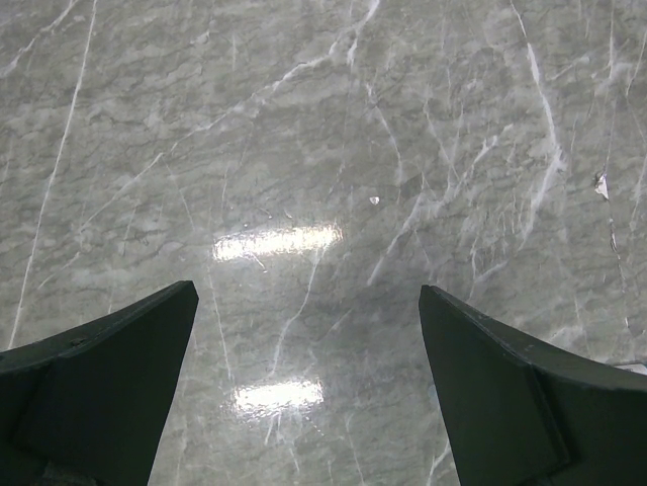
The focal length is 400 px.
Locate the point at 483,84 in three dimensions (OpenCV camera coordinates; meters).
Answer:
(0.128, -0.127, 0.310)

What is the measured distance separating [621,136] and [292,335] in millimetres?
300

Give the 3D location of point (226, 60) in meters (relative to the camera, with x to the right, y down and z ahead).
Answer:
(-0.077, -0.150, 0.319)

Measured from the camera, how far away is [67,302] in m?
0.321

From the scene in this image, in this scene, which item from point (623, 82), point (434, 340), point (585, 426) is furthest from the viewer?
point (623, 82)

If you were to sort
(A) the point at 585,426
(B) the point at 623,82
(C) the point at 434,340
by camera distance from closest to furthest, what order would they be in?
(A) the point at 585,426, (C) the point at 434,340, (B) the point at 623,82

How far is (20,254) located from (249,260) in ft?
0.629

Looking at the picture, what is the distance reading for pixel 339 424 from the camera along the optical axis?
310 mm

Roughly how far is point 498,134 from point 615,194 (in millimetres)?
101

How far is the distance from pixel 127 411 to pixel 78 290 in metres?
0.269

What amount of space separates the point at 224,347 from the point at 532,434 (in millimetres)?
274

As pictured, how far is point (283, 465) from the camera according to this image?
0.311 m

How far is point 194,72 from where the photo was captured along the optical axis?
0.320 metres

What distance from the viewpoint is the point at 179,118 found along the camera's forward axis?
320mm

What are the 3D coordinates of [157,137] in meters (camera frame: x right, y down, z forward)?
(-0.134, -0.088, 0.320)

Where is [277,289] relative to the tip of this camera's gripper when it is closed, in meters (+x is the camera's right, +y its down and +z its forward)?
(-0.029, 0.017, 0.165)

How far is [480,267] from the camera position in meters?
0.308

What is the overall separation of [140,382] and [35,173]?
305 mm

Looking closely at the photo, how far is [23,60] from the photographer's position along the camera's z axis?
0.327m

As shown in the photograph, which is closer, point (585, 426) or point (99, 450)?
point (585, 426)

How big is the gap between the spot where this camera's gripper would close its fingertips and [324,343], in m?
0.173

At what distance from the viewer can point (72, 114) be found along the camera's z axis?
0.324 metres

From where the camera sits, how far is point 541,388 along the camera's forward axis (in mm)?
69

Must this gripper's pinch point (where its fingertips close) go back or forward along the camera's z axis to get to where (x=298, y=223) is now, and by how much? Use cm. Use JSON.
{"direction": "forward", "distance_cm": 16.5}

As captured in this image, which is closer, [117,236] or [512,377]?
[512,377]

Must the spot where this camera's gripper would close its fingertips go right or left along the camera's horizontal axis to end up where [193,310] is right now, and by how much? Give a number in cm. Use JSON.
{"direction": "left", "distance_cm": 4.2}

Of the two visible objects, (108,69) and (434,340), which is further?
(108,69)
